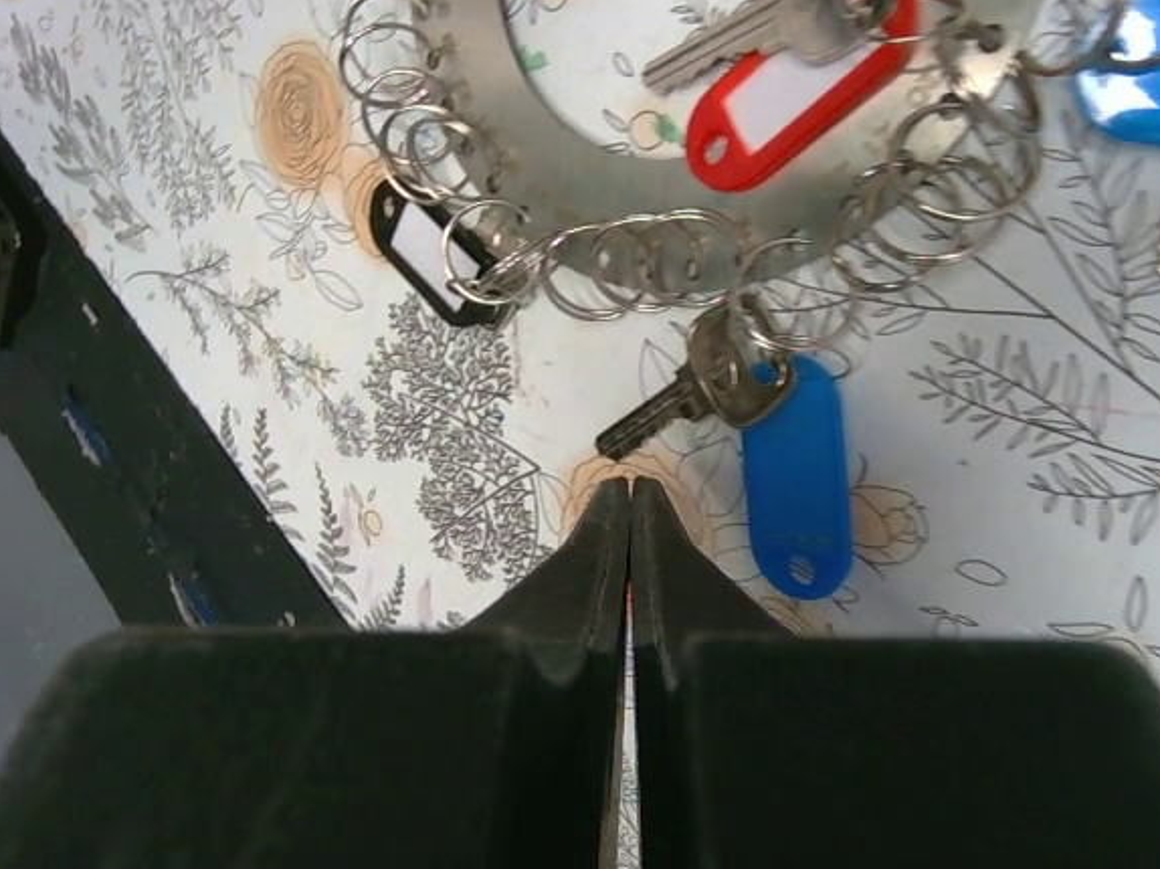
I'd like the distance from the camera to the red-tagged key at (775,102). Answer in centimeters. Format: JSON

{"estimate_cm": 14.3}

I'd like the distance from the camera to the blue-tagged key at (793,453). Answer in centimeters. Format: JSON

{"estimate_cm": 15.5}

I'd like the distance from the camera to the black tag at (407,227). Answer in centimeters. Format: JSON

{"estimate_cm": 20.4}

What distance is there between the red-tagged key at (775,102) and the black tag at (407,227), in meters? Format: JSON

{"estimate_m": 0.104}

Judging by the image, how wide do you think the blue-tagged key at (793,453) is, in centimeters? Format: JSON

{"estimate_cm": 2.1}

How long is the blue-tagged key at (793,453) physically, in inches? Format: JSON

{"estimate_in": 1.6}

